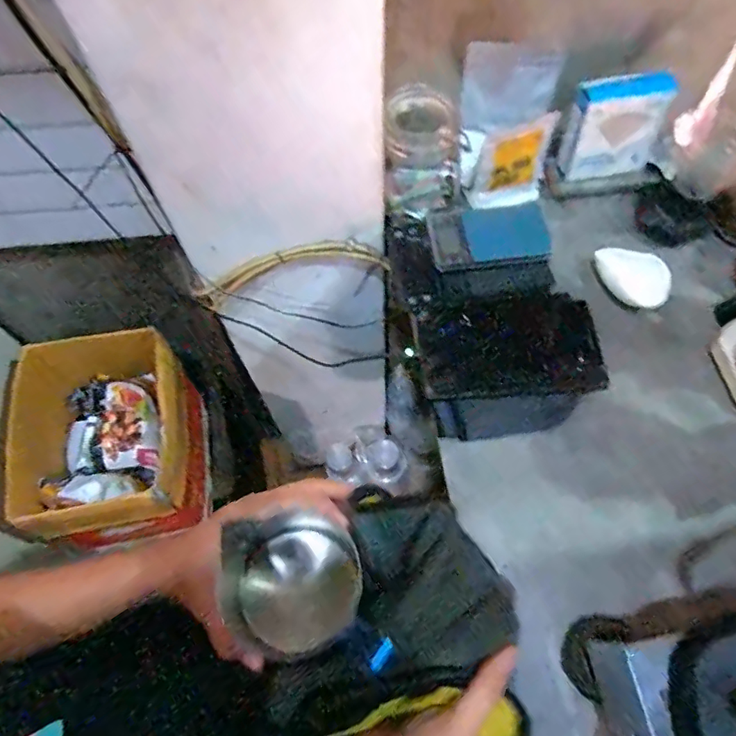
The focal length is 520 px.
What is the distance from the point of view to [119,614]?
365 mm

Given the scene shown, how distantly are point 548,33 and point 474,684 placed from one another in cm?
66.4

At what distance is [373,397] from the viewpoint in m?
1.100

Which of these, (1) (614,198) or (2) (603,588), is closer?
(2) (603,588)

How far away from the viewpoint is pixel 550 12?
23.15 inches

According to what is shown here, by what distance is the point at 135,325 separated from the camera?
37.99 inches

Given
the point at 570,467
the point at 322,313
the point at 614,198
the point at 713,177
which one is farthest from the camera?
the point at 322,313

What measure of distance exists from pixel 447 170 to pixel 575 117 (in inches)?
6.79

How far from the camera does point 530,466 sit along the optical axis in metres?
0.549

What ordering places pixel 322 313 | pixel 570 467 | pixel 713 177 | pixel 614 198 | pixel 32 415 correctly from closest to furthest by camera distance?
pixel 570 467 < pixel 713 177 < pixel 614 198 < pixel 322 313 < pixel 32 415

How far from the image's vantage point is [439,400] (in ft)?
1.914

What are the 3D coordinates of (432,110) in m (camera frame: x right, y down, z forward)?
(0.079, -0.307, 0.641)

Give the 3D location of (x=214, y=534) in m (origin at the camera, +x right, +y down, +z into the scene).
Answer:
(-0.115, 0.126, 0.391)

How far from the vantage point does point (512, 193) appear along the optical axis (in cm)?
70.5

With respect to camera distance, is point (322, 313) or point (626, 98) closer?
point (626, 98)

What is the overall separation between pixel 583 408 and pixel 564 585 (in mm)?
191

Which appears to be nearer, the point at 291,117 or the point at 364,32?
the point at 364,32

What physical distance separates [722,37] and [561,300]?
36.2 cm

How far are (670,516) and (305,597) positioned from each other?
0.392m

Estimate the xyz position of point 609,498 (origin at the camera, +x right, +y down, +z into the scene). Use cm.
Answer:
(25.6, 13.9, 52.8)

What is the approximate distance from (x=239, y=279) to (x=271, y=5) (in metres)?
0.310

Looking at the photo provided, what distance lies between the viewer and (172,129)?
59.3 centimetres

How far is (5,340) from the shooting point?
884 mm
